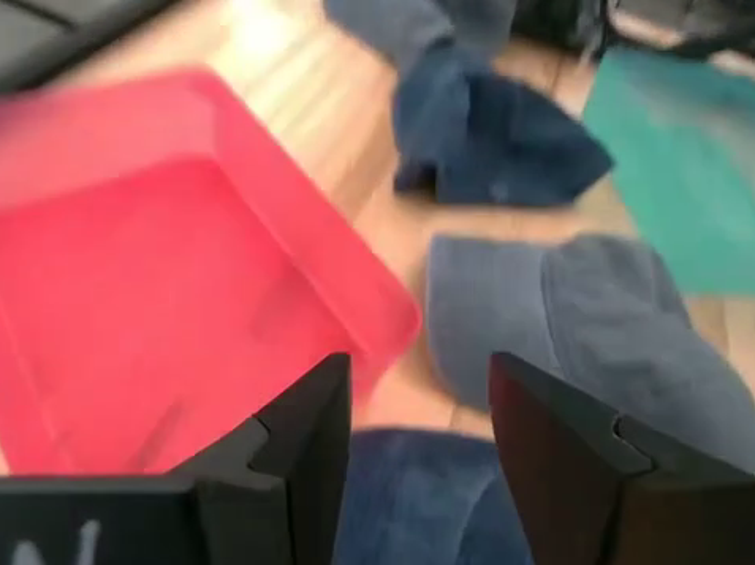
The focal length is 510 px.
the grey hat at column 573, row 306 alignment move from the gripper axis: Right 5 inches; down 3 inches.
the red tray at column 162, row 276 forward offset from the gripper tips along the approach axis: 8 inches.
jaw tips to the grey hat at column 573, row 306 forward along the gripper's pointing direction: 8 inches.
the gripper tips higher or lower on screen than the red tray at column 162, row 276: Lower.
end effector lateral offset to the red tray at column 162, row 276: Left 6 inches.
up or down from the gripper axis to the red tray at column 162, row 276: Down.
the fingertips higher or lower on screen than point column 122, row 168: Lower.
